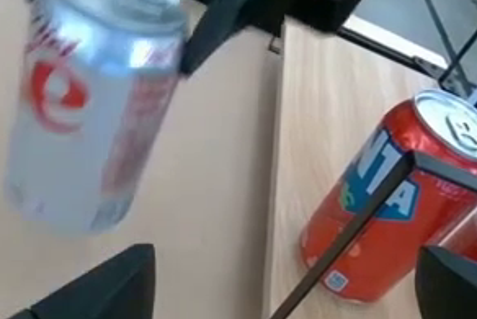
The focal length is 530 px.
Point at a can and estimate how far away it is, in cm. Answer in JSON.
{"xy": [110, 20], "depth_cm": 20.4}
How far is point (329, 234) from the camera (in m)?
0.311
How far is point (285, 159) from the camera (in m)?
0.409
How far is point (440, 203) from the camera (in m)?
0.258
